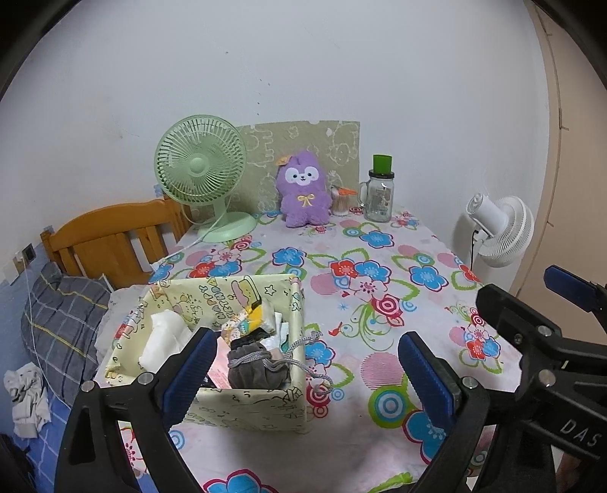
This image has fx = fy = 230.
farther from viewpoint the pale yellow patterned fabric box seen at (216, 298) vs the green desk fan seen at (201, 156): green desk fan
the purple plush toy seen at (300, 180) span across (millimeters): 125
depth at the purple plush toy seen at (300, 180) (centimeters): 59.6
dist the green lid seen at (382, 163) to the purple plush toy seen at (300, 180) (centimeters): 22.6
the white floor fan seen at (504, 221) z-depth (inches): 23.4
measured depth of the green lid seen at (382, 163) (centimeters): 55.2
